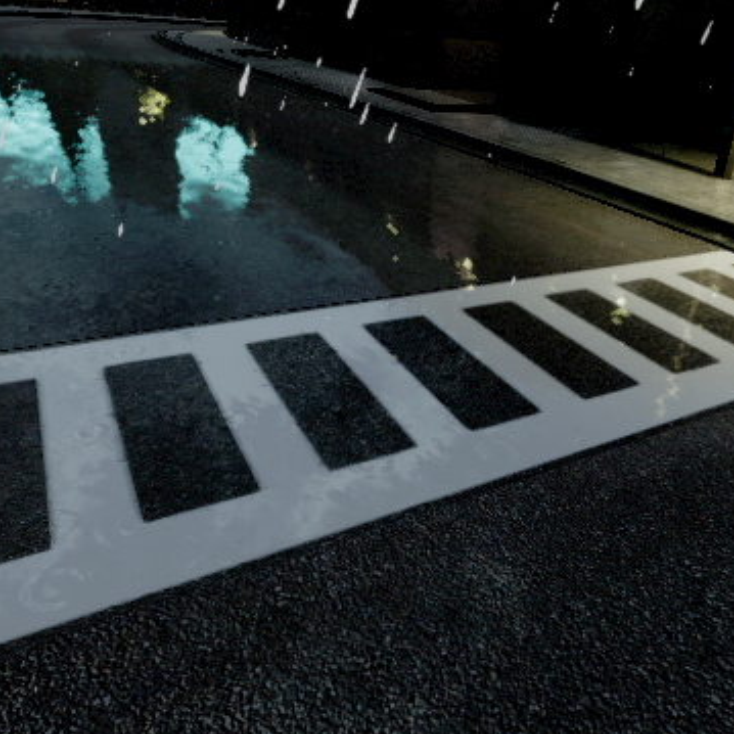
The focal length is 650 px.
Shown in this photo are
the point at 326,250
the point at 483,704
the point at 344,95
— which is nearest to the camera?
the point at 483,704

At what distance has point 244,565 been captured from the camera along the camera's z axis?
352cm

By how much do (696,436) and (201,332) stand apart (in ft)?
13.4

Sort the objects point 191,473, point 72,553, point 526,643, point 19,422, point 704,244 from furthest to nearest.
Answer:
1. point 704,244
2. point 19,422
3. point 191,473
4. point 72,553
5. point 526,643

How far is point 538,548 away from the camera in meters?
3.58

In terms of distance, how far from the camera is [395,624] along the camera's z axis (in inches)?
125

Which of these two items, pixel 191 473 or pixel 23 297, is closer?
pixel 191 473

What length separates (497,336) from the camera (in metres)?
5.92

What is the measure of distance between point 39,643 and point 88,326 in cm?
325

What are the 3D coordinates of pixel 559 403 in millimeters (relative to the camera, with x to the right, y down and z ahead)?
(1499, 281, 4906)

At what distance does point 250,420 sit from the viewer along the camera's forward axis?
4.68 meters

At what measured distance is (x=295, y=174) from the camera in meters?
11.1

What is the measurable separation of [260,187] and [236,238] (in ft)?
8.18

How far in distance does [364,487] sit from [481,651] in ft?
4.24

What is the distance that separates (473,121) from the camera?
16139 mm

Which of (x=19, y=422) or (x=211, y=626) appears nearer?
(x=211, y=626)

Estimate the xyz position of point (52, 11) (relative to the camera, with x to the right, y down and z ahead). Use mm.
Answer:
(-21994, -25520, 49832)

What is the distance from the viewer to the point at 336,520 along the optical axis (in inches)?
150

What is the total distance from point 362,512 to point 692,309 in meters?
4.70

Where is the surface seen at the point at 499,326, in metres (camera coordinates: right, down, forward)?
(1.29, -0.40, 6.12)

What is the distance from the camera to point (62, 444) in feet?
14.5

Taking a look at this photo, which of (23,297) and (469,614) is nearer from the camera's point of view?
(469,614)

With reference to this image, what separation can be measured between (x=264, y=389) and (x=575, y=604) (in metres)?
2.74
